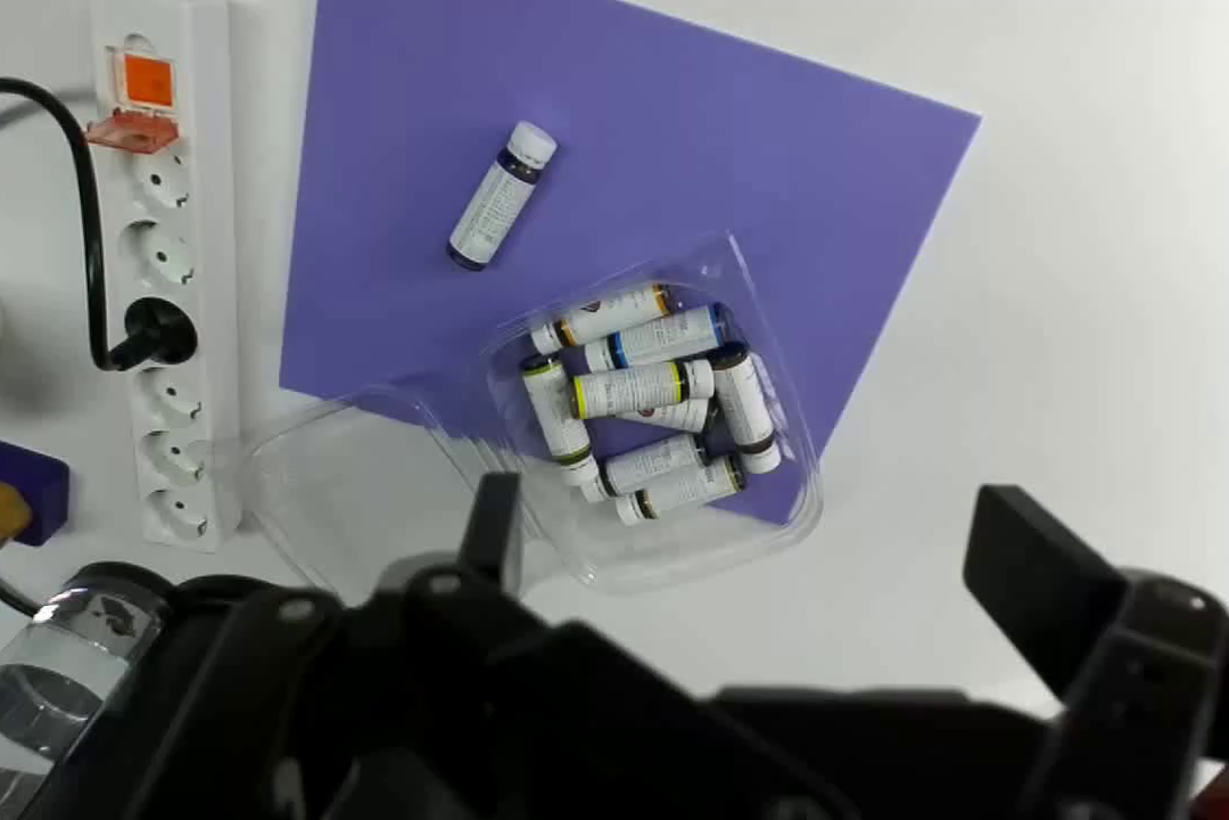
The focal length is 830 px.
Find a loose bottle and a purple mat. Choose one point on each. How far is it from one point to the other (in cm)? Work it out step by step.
Loose bottle: pixel (500, 199), depth ≈ 42.5 cm
Purple mat: pixel (406, 68), depth ≈ 41.8 cm
Offset in the image plane ≈ 7.9 cm
Depth offset = 42.5 - 41.8 = 0.7 cm
Total distance = √(offset in the image plane² + depth offset²) = √(7.9² + 0.7²) = 7.9 cm
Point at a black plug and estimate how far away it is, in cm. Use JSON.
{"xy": [162, 334], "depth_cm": 44.9}
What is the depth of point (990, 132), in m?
0.417
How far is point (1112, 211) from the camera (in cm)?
43.1
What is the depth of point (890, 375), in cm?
48.4
